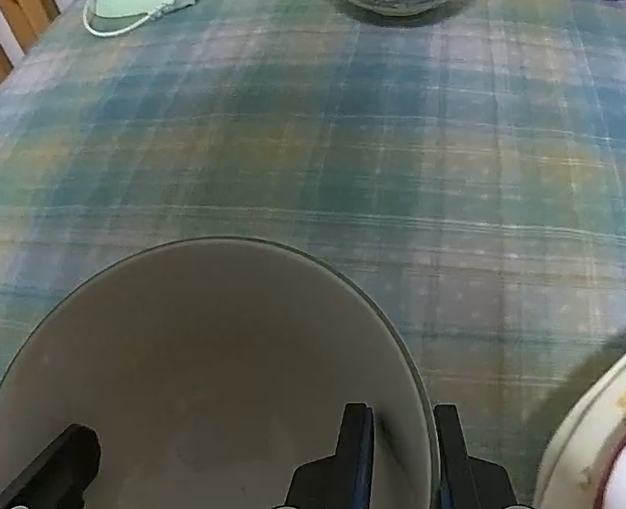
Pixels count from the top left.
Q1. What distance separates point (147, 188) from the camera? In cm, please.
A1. 28.9

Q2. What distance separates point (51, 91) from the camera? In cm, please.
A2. 37.4

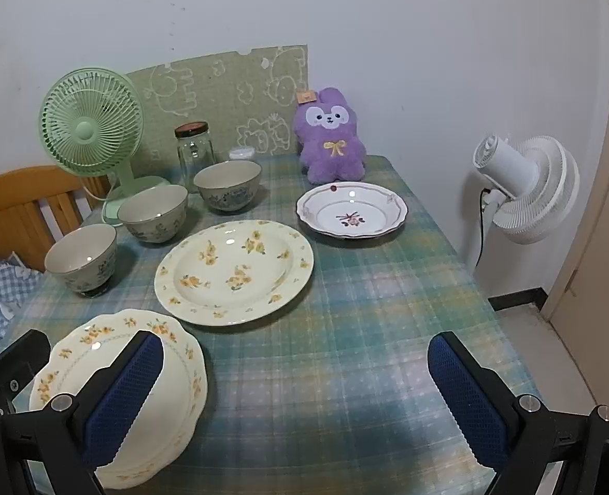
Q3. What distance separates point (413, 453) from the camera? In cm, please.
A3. 22.2

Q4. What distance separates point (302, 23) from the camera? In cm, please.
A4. 57.5

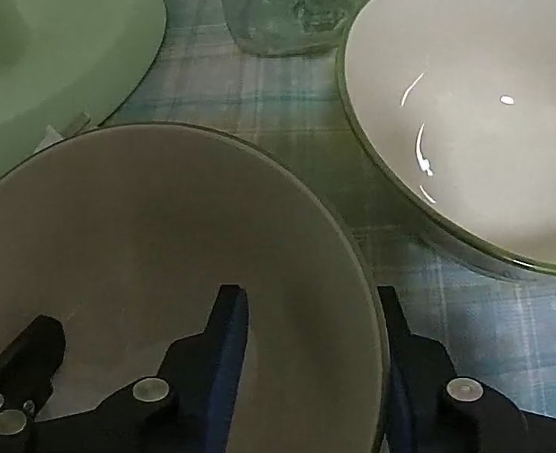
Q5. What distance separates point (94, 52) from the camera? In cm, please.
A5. 21.9

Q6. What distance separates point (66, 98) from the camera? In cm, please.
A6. 20.8

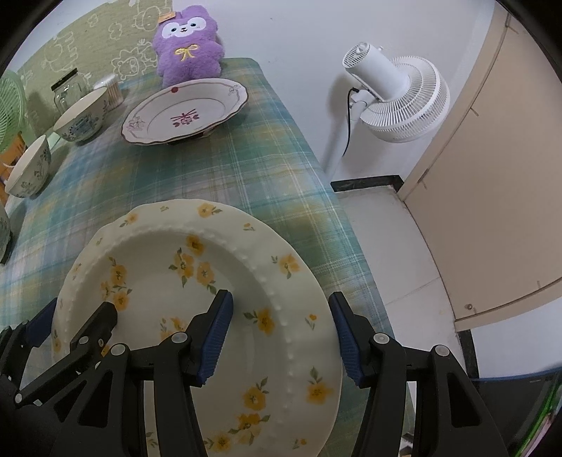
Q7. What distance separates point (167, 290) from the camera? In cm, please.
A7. 13.0

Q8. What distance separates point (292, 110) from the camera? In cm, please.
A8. 60.1

